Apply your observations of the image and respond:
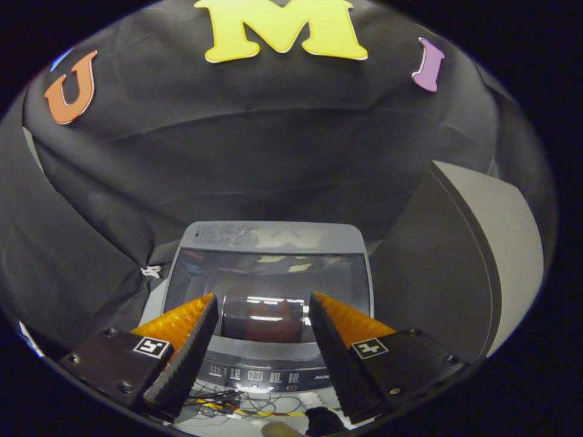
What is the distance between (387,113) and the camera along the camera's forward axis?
1.323 ft

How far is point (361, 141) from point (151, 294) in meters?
1.203

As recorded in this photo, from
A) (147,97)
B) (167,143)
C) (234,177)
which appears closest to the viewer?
(147,97)

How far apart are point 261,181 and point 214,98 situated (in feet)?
1.008

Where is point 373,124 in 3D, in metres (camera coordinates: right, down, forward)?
(0.230, -0.286, 0.433)

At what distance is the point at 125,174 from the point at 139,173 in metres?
0.060

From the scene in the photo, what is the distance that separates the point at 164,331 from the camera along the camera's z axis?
0.077 meters

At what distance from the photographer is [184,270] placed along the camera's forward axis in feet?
0.949

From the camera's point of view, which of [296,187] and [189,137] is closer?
[189,137]

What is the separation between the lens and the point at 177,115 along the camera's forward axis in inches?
13.49

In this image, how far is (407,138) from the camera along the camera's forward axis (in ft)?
1.533

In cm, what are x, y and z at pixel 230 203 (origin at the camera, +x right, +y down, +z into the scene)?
(-20.0, -5.7, 62.4)

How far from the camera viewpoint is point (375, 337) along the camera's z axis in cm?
8.5

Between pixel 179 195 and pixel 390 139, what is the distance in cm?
69.1

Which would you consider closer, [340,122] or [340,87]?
[340,87]

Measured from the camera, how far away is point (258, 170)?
53.0cm

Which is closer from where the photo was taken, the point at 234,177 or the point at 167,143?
the point at 167,143

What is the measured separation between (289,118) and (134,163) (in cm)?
47.0

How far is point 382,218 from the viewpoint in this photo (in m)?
0.779

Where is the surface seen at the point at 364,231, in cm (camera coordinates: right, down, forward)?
(33.6, 6.7, 85.1)

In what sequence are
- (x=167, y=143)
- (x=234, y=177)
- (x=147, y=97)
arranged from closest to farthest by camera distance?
(x=147, y=97) < (x=167, y=143) < (x=234, y=177)

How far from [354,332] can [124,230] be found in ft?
3.105

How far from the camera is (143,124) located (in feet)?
1.084
